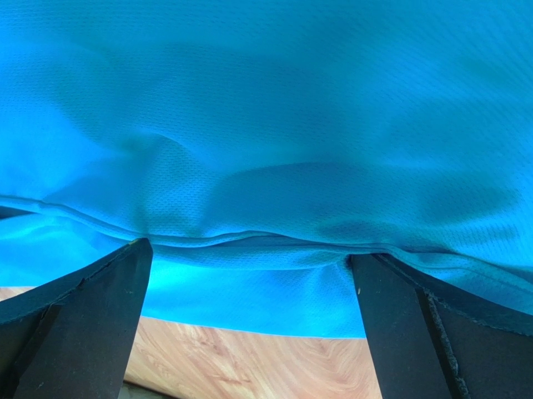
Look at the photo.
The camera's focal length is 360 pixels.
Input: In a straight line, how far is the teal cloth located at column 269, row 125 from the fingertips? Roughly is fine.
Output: ~6 cm
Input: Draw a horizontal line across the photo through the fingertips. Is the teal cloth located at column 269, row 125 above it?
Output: yes
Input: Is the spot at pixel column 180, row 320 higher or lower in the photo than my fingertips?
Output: lower
